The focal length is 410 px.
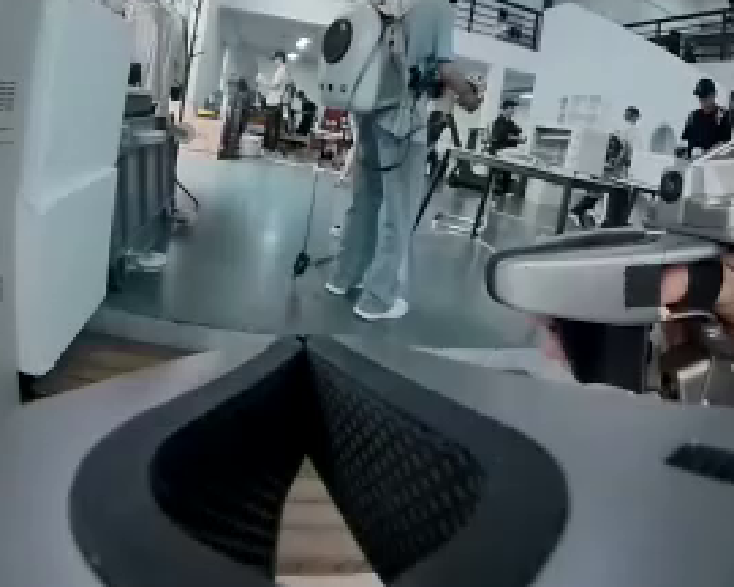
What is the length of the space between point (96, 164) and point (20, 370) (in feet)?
2.126

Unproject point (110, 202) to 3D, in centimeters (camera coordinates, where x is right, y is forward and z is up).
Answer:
(-85.6, 119.1, 25.7)

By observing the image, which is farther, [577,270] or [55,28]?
[55,28]

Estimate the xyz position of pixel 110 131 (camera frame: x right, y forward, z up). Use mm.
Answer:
(-822, 1075, 472)

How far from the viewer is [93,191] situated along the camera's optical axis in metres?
1.042

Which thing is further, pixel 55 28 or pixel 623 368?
pixel 55 28

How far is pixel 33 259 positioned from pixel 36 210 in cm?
13.1

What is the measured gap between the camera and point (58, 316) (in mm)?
997

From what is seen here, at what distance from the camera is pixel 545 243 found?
20.4 cm

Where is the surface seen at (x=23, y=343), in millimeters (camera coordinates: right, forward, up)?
(-869, 895, -201)

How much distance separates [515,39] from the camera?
15.622 ft

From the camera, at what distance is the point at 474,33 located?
4.625 metres

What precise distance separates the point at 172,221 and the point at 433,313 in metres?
1.548

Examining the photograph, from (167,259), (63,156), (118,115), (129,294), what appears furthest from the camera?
(167,259)

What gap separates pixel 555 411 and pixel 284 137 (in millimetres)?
5062

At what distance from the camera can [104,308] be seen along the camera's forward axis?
1.341m

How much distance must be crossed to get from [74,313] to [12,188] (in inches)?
20.53

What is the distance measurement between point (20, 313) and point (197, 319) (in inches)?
26.45

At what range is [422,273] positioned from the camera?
2.525 meters

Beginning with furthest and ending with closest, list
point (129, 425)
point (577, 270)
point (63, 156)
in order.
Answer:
1. point (63, 156)
2. point (577, 270)
3. point (129, 425)

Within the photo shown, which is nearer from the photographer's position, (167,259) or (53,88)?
(53,88)

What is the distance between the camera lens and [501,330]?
205.9 cm

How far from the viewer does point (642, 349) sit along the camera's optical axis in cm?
22.4
